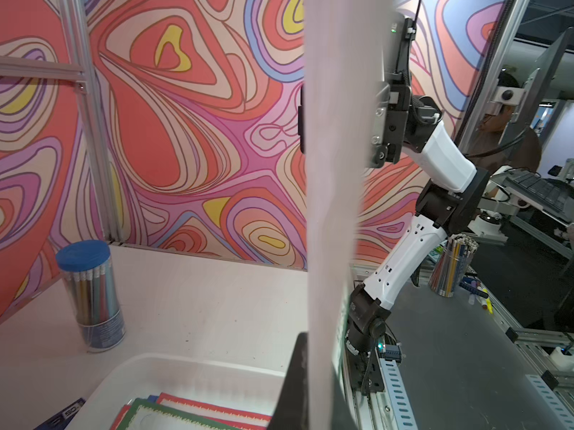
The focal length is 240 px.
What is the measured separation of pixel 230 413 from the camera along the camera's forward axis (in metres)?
0.430

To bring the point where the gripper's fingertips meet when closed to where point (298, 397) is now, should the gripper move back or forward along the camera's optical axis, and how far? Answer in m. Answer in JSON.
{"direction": "back", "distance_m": 0.031}

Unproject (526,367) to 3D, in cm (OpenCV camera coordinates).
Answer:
(59.6, 35.6, 54.7)

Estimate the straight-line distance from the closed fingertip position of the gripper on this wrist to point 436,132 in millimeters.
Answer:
365

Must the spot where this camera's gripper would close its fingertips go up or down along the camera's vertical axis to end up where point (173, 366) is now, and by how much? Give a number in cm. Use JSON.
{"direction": "down", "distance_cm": 20.2}

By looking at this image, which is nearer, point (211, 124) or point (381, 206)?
point (211, 124)

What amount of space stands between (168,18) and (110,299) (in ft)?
1.976

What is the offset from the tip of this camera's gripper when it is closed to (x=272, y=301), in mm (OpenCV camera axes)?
(-43, 169, 566)

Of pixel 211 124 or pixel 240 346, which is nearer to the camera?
pixel 240 346

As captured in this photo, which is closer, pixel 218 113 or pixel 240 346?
pixel 240 346

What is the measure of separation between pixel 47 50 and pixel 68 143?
0.195 meters

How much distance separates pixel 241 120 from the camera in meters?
0.675

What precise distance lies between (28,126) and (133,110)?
20.6cm

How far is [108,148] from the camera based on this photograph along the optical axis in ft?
2.450

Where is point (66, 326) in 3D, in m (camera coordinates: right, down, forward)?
(-0.459, 0.219, 0.553)

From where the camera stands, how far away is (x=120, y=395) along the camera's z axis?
0.419 m

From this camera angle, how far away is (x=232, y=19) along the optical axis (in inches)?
22.89

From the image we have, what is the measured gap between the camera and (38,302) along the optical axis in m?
0.596

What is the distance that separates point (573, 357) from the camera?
0.571 m

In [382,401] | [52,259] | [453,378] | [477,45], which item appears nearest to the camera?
[382,401]

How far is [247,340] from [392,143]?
0.502 m

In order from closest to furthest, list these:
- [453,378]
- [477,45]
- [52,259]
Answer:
[453,378] < [477,45] < [52,259]

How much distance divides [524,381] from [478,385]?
0.128 metres

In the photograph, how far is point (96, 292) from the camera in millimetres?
463

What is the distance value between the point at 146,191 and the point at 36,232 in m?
0.251

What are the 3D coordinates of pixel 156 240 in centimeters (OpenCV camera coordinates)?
(-43.8, 8.1, 86.8)

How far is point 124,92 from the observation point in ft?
2.222
